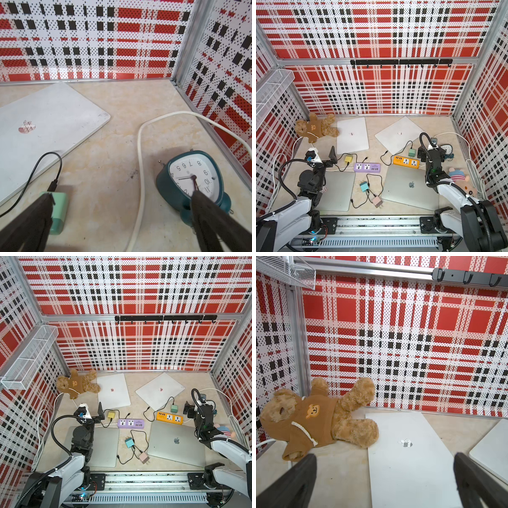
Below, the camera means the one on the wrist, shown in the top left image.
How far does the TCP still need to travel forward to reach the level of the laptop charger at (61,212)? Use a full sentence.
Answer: For the fingertips to be even with the laptop charger at (61,212), the arm must advance 6.2 centimetres.
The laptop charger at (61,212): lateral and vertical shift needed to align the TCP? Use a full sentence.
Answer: To aim the arm at the laptop charger at (61,212), jog it 8.2 centimetres left and 10.2 centimetres down.
